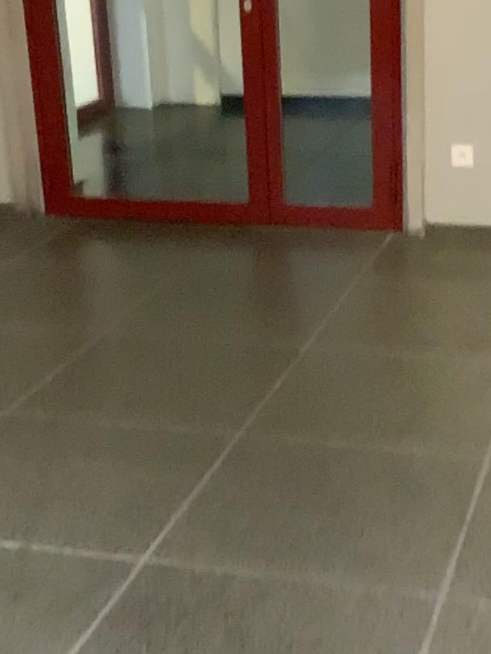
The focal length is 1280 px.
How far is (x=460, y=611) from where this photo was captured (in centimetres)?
270

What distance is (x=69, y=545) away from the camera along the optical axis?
305cm

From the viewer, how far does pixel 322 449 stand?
11.4ft

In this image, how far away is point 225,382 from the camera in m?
3.95

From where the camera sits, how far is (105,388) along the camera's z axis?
3947 mm

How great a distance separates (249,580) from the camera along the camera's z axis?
9.39ft

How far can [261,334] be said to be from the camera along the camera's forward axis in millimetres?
4322
